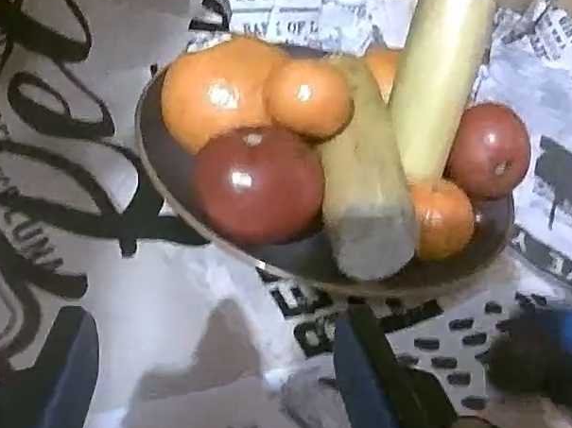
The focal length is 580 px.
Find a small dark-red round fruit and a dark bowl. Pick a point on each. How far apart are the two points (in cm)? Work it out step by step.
Small dark-red round fruit: at (256, 179), depth ≈ 20.8 cm
Dark bowl: at (303, 261), depth ≈ 21.7 cm
Difference in the image plane ≈ 3.6 cm
Depth difference = 21.7 - 20.8 = 0.9 cm
Straight-line distance = √(difference in the image plane² + depth difference²) = √(3.6² + 0.9²) = 3.7 cm
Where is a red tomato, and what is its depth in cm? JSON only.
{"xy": [488, 158], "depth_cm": 25.2}
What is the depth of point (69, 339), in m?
0.104
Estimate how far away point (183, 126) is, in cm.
25.0
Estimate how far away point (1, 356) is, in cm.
18.4
